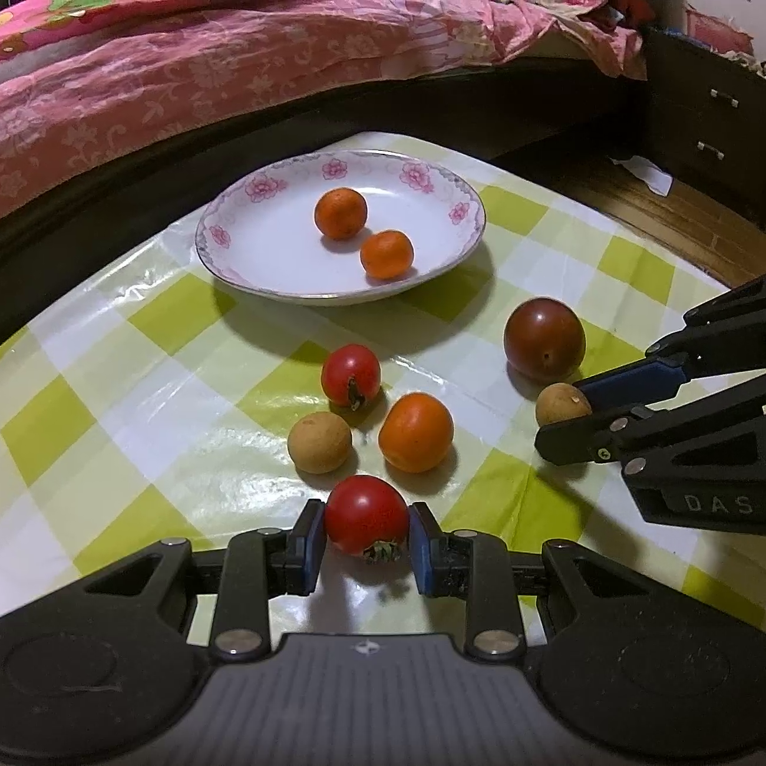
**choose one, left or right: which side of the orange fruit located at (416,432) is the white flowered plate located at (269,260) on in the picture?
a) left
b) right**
a

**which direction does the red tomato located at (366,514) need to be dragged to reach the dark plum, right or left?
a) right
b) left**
a

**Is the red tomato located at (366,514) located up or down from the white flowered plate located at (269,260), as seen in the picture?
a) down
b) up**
a

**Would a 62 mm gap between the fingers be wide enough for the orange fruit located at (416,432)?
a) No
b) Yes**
b

